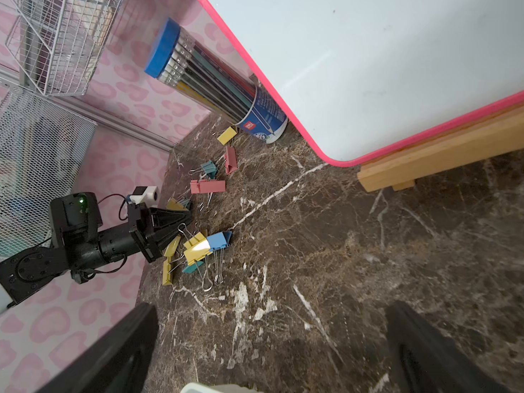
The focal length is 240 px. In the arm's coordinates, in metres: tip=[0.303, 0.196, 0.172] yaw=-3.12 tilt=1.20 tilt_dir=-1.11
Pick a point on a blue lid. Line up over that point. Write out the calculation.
Blue lid: at (166, 39)
Going straight down, the gripper lands at: (419, 326)
Error right in the picture: about -0.111 m
Error up in the picture: about 0.256 m
Picture right, in the arm's axes = (cos(yaw), sin(yaw)) = (cos(-3.12), sin(-3.12)) = (-1.000, -0.022)
Picture up, in the arm's axes = (-sin(yaw), cos(yaw)) = (0.022, -1.000)
Move = error right * picture right + error up * picture up = -0.111 * (-1.000, -0.022) + 0.256 * (0.022, -1.000) = (0.117, -0.254) m
Goal = tip + move = (0.303, 0.196) + (0.117, -0.254) = (0.420, -0.058) m
Distance to move = sqrt(0.117^2 + (-0.254)^2) = 0.280 m
Lined up already (within 0.02 m)? 0.280 >= 0.02, so no
